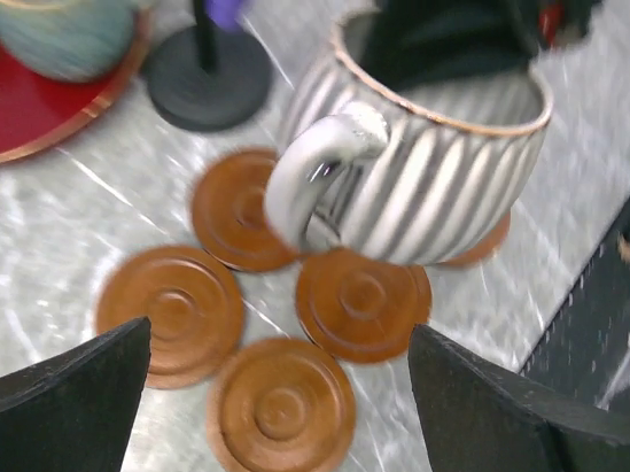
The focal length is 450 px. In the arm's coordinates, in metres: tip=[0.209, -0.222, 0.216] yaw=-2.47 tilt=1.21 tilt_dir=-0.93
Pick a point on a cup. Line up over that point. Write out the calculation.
Cup: pixel (436, 172)
Spot straight below the gripper: (265, 386)
Error right in the image ~ 0.047 m
Error up in the image ~ 0.047 m
Image right, in the arm's axes = (cos(yaw), sin(yaw)) = (cos(-2.47), sin(-2.47)) = (-0.783, -0.622)
Image up, in the arm's axes = (-sin(yaw), cos(yaw)) = (0.622, -0.783)
Move = error right * image right + error up * image up = 0.047 * (-0.783, -0.622) + 0.047 * (0.622, -0.783) = (-0.008, -0.066) m
Target = tip + move = (0.209, -0.222) + (-0.008, -0.066) = (0.201, -0.288) m
Distance to move = sqrt((-0.008)**2 + (-0.066)**2) = 0.066 m
Lined up already (within 0.02 m)? 0.066 >= 0.02, so no
